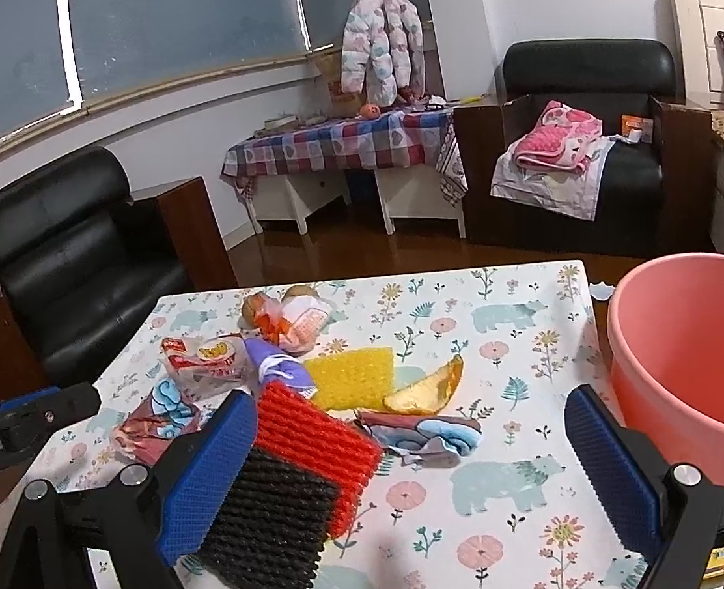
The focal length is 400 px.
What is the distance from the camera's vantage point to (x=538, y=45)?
1451 millimetres

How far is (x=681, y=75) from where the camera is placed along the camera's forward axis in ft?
3.772

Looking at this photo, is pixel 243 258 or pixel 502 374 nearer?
pixel 502 374

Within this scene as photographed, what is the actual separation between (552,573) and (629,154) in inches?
53.44

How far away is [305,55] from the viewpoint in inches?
89.31

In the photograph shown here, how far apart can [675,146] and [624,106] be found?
470mm

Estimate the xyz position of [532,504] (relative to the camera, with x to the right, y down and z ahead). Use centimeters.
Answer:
(9.1, 11.8, 18.6)

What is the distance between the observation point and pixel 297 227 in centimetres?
222.1

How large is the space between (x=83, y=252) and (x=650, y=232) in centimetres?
200.6

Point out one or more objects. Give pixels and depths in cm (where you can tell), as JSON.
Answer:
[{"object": "yellow foam net", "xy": [351, 384]}, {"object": "black foam net", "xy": [273, 533]}, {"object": "red snack bag", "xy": [208, 364], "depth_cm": 31.6}, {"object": "red foam net", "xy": [312, 436]}]

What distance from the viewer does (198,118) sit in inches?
72.37

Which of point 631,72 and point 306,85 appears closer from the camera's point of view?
point 631,72

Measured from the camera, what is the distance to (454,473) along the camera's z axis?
0.222m

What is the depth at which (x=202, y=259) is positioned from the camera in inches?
47.50

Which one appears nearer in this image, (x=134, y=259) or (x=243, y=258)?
(x=134, y=259)

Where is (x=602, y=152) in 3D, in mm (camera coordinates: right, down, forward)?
(787, -472, 1096)

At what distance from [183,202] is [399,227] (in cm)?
105.4

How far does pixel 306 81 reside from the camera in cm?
239.8
